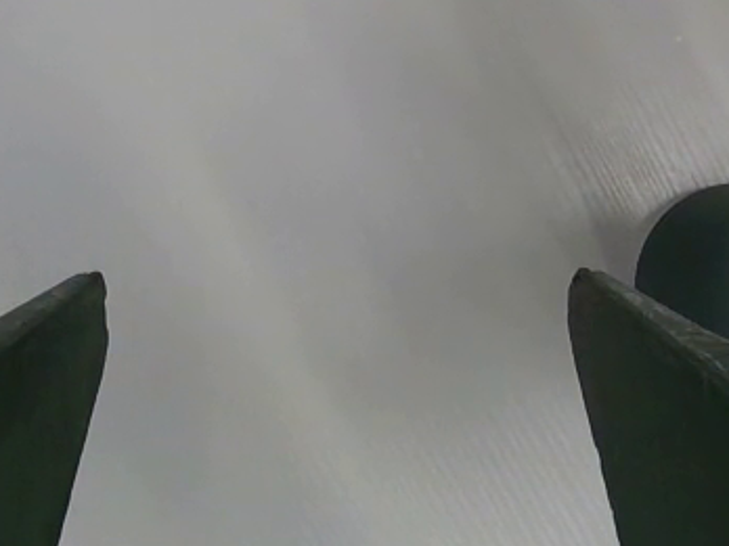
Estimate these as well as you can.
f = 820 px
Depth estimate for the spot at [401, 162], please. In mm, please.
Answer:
340
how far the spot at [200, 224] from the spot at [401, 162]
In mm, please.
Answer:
87
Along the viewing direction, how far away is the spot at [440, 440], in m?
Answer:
0.342
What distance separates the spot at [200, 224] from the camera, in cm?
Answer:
33.4
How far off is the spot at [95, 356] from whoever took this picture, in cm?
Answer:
14.4
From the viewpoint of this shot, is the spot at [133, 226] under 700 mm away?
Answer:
yes
